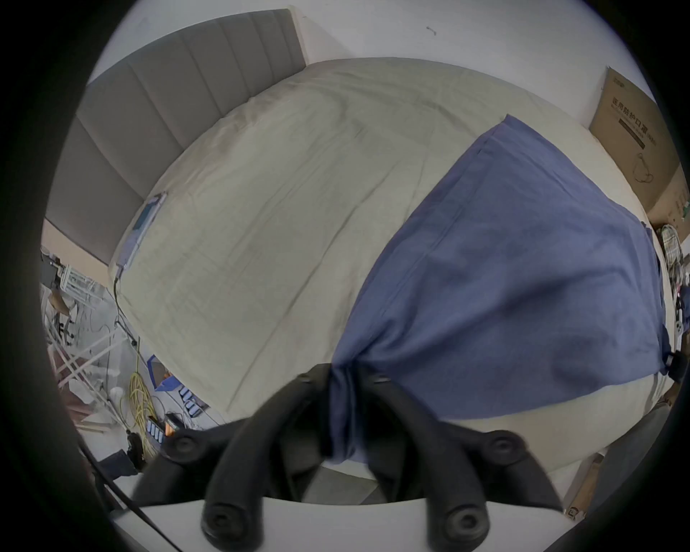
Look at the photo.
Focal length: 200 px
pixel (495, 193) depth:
164 millimetres
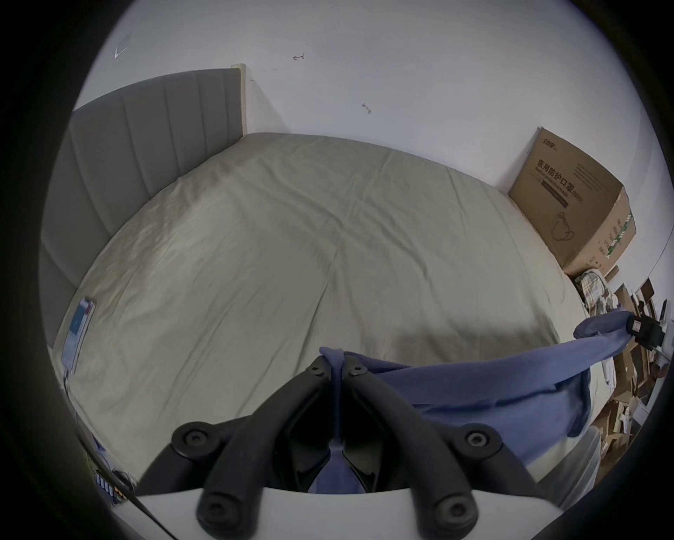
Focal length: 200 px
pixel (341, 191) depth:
447 millimetres
